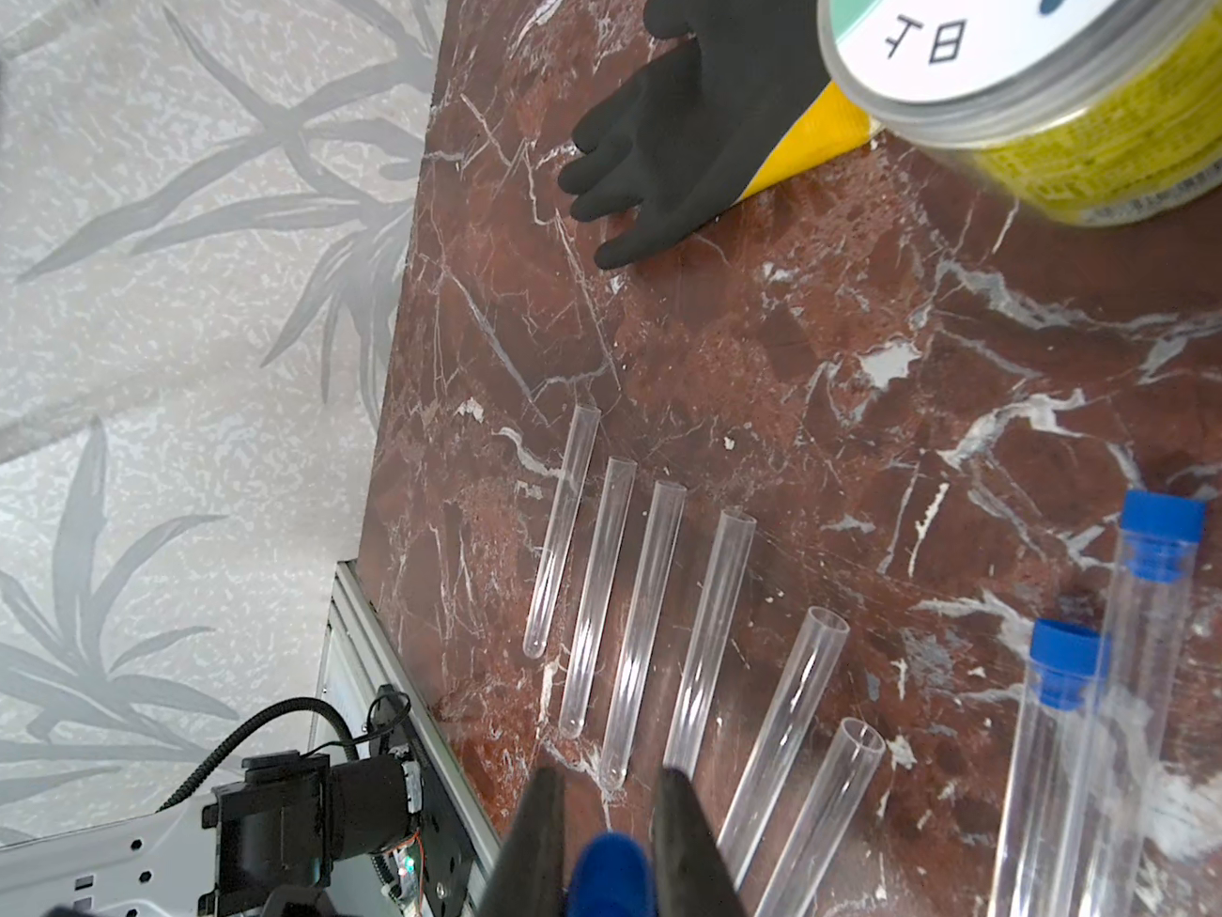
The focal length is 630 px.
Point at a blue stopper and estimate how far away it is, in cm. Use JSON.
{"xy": [1066, 649], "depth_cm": 16.9}
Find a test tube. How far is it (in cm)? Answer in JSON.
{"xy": [583, 426], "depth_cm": 36.3}
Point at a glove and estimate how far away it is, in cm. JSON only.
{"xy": [734, 113], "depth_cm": 27.2}
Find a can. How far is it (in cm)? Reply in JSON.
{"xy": [1085, 26], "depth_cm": 11.3}
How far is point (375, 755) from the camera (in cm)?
56.2
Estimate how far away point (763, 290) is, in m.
0.28
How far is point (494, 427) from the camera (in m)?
0.47
